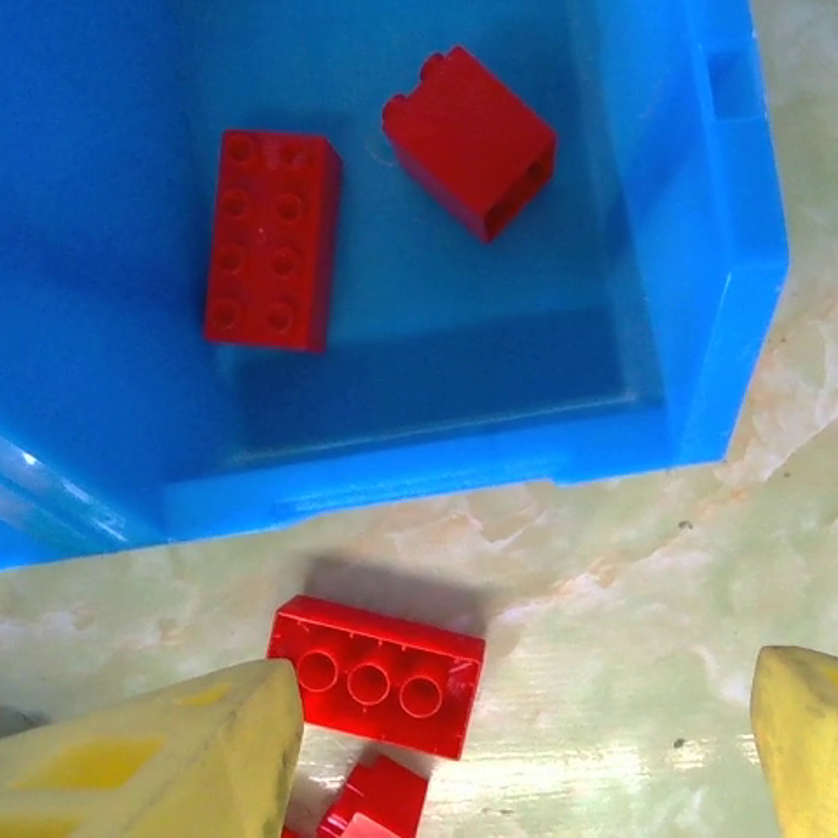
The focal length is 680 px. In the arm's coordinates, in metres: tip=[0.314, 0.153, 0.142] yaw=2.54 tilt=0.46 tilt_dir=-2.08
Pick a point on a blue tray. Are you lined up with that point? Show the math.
Blue tray: at (583, 348)
Spot straight below the gripper: (540, 540)
Offset right in the image ≈ 0.015 m
Offset up in the image ≈ 0.061 m
Image right, in the arm's axes = (cos(yaw), sin(yaw)) = (cos(2.54), sin(2.54)) = (-0.824, 0.566)
Image up, in the arm's axes = (-sin(yaw), cos(yaw)) = (-0.566, -0.824)
Move = offset right · image right + offset up · image up = 0.015 · (-0.824, 0.566) + 0.061 · (-0.566, -0.824) = (-0.047, -0.042) m
Goal = tip + move = (0.314, 0.153) + (-0.047, -0.042) = (0.267, 0.111) m
Distance to move = √((-0.047)² + (-0.042)²) = 0.063 m
Lined up (within 0.02 m)? 0.063 ≥ 0.02, so no
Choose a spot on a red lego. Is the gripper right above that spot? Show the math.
Red lego: at (479, 149)
Spot straight below the gripper: (540, 540)
Offset right in the image ≈ -0.013 m
Offset up in the image ≈ 0.113 m
Image right, in the arm's axes = (cos(yaw), sin(yaw)) = (cos(2.54), sin(2.54)) = (-0.824, 0.566)
Image up, in the arm's axes = (-sin(yaw), cos(yaw)) = (-0.566, -0.824)
Move = offset right · image right + offset up · image up = -0.013 · (-0.824, 0.566) + 0.113 · (-0.566, -0.824) = (-0.053, -0.100) m
Goal = tip + move = (0.314, 0.153) + (-0.053, -0.100) = (0.261, 0.053) m
Distance to move = √((-0.053)² + (-0.100)²) = 0.113 m
Lined up (within 0.02 m)? 0.113 ≥ 0.02, so no
